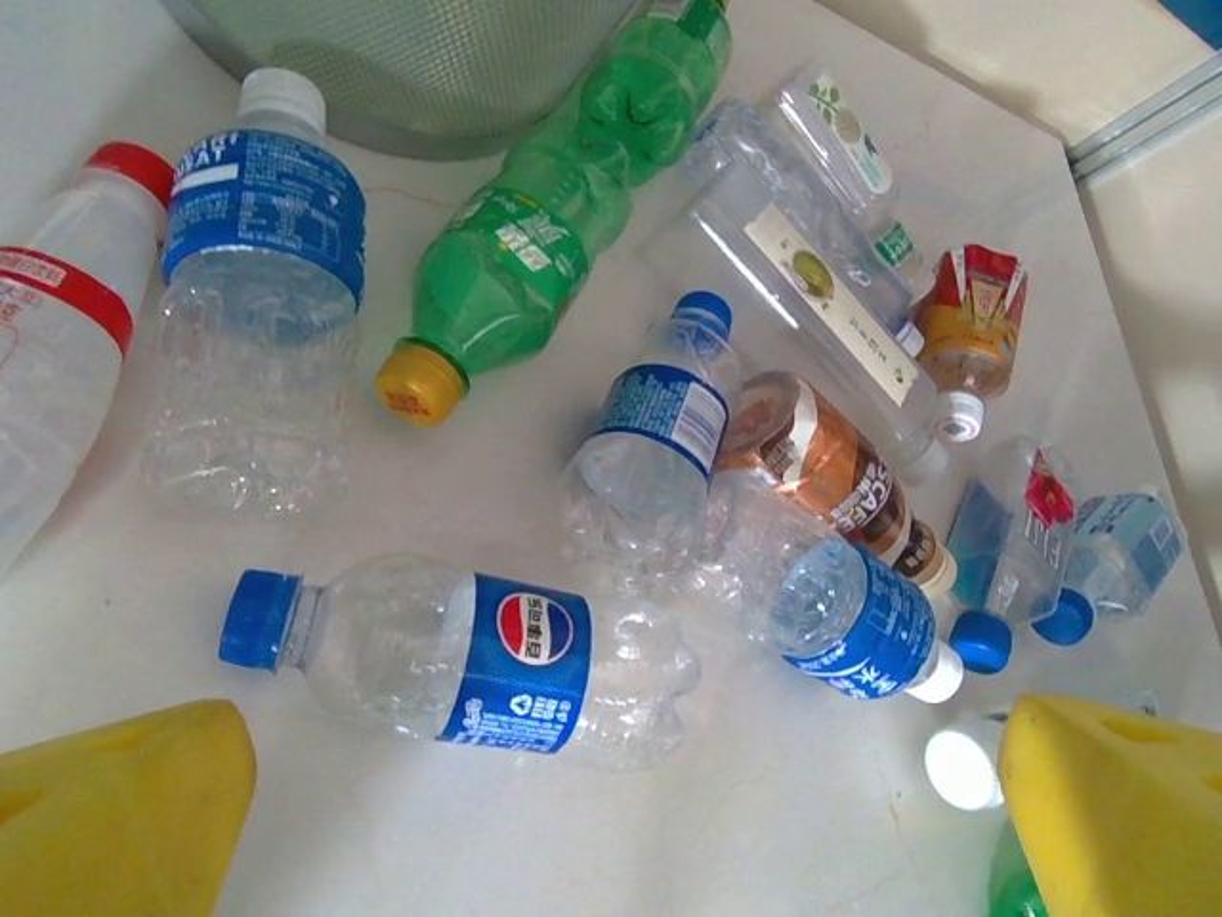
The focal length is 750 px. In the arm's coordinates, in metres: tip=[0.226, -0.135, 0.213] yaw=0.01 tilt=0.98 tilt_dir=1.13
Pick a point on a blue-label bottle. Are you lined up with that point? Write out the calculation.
Blue-label bottle: pixel (459, 660)
Going straight down, the gripper lands at: (304, 759)
Error right in the picture ~ 0.032 m
Error up in the picture ~ 0.029 m
Picture right, in the arm's axes = (cos(yaw), sin(yaw)) = (cos(0.01), sin(0.01)) = (1.000, 0.010)
Picture up, in the arm's axes = (-sin(yaw), cos(yaw)) = (-0.010, 1.000)
Move = error right * picture right + error up * picture up = 0.032 * (1.000, 0.010) + 0.029 * (-0.010, 1.000) = (0.032, 0.029) m
New position = tip + move = (0.226, -0.135) + (0.032, 0.029) = (0.258, -0.106) m
Distance to move = sqrt(0.032**2 + 0.029**2) = 0.043 m
Lined up (within 0.02 m)? 0.043 >= 0.02, so no
